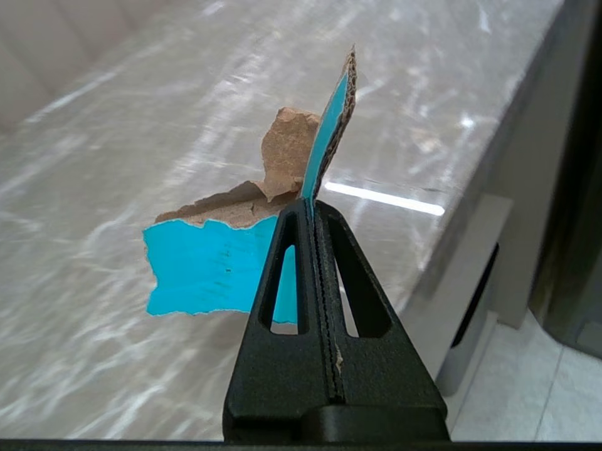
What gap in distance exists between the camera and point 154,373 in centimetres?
22.5

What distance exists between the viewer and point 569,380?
0.898 meters

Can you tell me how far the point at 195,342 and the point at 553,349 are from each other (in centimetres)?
96.9

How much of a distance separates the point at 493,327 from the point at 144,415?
0.964 m

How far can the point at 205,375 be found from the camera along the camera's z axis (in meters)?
0.214

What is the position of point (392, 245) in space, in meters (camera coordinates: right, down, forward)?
(0.051, 0.011, 0.232)

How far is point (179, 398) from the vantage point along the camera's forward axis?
210mm

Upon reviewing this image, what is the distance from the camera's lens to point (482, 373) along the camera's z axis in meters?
0.939

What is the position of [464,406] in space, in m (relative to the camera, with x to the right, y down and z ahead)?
(0.357, 0.398, 0.905)

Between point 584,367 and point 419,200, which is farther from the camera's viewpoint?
point 584,367

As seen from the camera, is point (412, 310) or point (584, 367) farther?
point (584, 367)

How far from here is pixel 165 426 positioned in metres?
0.202

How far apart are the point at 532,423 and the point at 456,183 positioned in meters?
0.851

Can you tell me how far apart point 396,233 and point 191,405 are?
0.476 feet

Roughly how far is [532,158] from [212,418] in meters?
0.585

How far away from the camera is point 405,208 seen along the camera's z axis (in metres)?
0.247

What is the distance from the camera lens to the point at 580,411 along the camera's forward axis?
0.861m

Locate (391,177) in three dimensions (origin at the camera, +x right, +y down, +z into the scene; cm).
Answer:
(5.8, -3.1, 26.9)

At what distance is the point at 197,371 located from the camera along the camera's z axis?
21.7cm

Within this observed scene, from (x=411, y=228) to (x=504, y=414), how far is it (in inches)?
33.34
